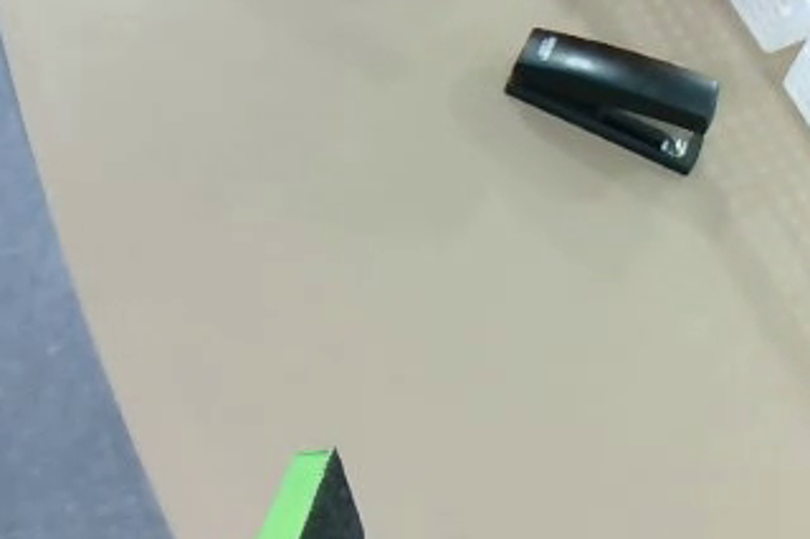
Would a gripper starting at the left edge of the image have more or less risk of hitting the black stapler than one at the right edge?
less

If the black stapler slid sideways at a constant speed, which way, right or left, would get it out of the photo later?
left

